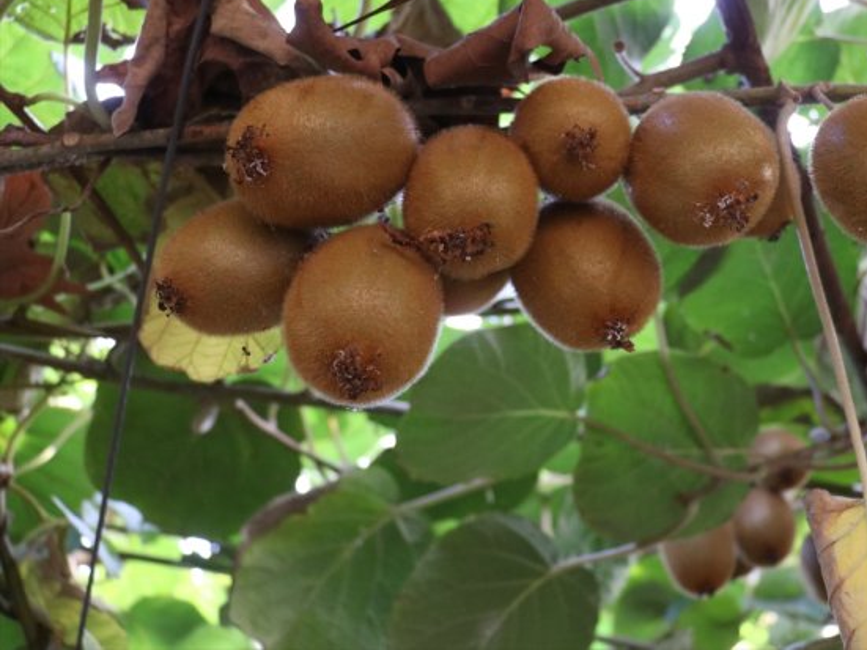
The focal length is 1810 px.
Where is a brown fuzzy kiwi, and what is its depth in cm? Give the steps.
Pixel: (320, 151)
Edges: (227, 170), (416, 131)
Apparent size = sqrt((416 - 227)^2 + (170 - 131)^2) = 193 px
Real size ≈ 6.1 cm
Distance = focal length * real size / apparent size = 1810 * 6.1 / 193 = 57.2 cm
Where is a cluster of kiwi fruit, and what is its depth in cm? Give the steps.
Pixel: (455, 222)
Edges: (158, 265), (776, 175)
Apparent size = sqrt((776 - 158)^2 + (265 - 175)^2) = 625 px
Real size ≈ 20.2 cm
Distance = focal length * real size / apparent size = 1810 * 20.2 / 625 = 58.5 cm
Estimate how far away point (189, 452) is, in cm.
94.1
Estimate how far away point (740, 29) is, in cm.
72.1
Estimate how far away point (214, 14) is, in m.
0.597
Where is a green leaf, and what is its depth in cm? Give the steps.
Pixel: (189, 461)
Edges: (87, 436), (290, 487)
Apparent size = sqrt((290 - 87)^2 + (487 - 436)^2) = 209 px
Real size ≈ 11.0 cm
Distance = focal length * real size / apparent size = 1810 * 11.0 / 209 = 95.3 cm
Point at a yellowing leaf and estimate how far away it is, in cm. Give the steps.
Pixel: (205, 348)
Edges: (139, 339), (269, 356)
Apparent size = sqrt((269 - 139)^2 + (356 - 339)^2) = 131 px
Real size ≈ 5.4 cm
Distance = focal length * real size / apparent size = 1810 * 5.4 / 131 = 74.6 cm
